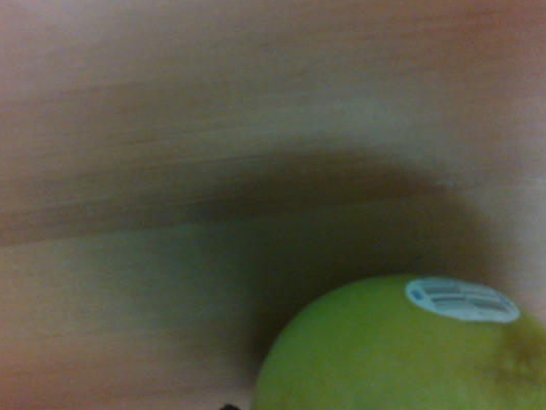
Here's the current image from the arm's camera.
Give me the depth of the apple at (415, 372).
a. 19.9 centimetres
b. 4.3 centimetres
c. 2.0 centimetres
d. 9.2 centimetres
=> d
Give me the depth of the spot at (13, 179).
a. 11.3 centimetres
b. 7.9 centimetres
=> a
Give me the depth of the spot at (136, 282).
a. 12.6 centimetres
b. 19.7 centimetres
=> a
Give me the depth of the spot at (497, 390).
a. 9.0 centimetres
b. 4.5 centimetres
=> a
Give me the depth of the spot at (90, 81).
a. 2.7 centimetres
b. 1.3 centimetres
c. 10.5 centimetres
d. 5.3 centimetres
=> c
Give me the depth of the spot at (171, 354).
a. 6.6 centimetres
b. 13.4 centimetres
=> b
